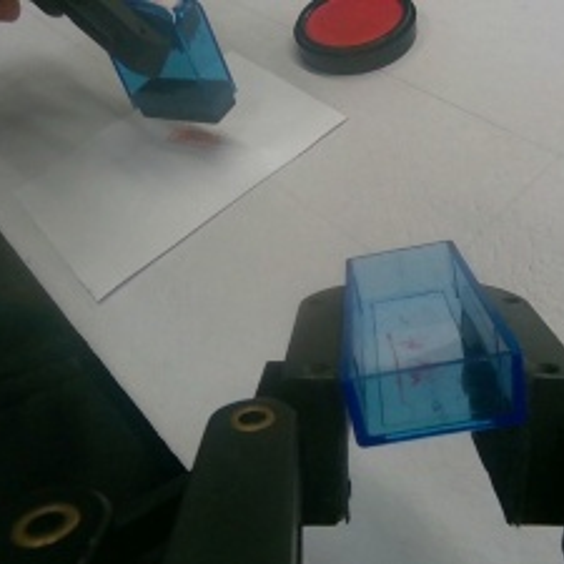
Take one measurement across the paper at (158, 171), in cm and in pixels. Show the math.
Physical size ≈ 14.4 cm
Opposite edges: (56, 246), (281, 82)
Size in the image = sqrt((281 - 56)^2 + (246 - 82)^2) = 278 px
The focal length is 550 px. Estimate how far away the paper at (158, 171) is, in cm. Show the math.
Depth = focal length * physical size / size in the image = 550 * 14.4 / 278 = 28.5 cm
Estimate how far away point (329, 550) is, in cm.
16.9
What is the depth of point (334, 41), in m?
0.293
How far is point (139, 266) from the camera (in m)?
0.244
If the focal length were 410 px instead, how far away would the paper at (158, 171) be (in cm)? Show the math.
Depth = focal length * physical size / size in the image = 410 * 14.4 / 278 = 21.2 cm
